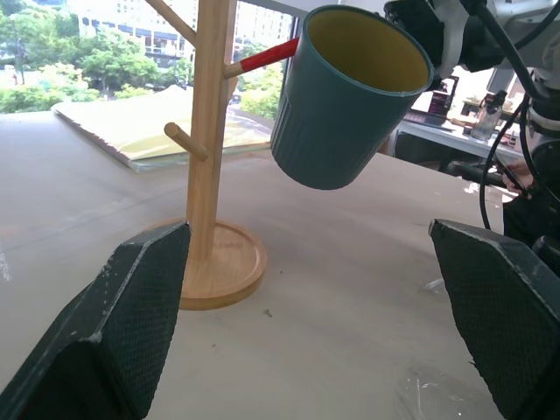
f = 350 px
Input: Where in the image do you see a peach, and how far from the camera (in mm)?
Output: no peach visible
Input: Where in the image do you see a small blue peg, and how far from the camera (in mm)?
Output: not in the image
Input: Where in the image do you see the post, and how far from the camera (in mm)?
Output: (210, 130), 234 millimeters
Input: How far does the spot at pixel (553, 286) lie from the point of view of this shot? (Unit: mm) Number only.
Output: 63
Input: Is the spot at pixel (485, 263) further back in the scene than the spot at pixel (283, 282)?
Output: nope
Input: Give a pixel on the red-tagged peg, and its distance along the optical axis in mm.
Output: (267, 59), 221 millimeters
